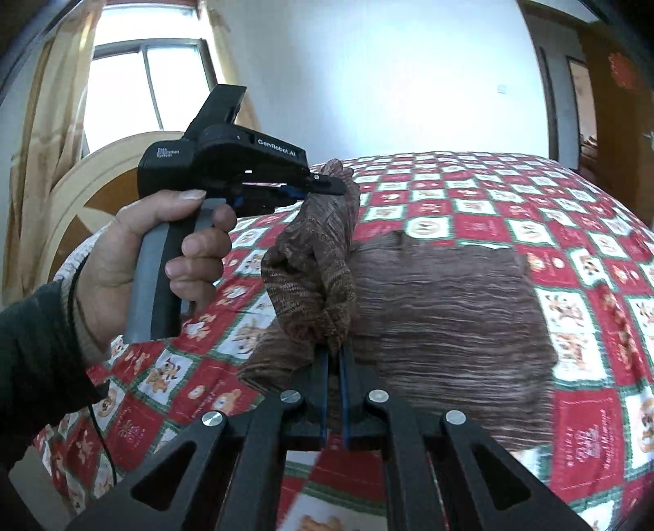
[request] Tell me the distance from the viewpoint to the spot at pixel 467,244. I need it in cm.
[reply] 33.0 cm
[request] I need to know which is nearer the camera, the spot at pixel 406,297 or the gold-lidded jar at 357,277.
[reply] I can't find the gold-lidded jar in this picture.
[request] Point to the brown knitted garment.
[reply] 450,311
